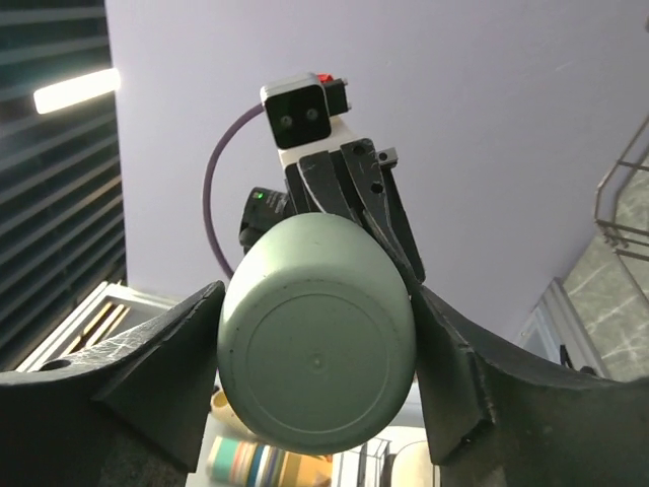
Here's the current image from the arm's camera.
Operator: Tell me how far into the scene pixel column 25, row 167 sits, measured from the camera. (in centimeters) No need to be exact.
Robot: About 207 cm.
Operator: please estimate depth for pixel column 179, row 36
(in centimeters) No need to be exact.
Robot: About 60 cm.
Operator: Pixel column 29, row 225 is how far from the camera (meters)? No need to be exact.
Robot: About 2.21 m.
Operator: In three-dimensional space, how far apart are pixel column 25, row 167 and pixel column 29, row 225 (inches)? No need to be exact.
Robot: About 13 in.
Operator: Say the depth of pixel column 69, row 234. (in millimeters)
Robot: About 2513 mm.
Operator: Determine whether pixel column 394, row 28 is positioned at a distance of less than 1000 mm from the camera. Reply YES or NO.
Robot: YES.
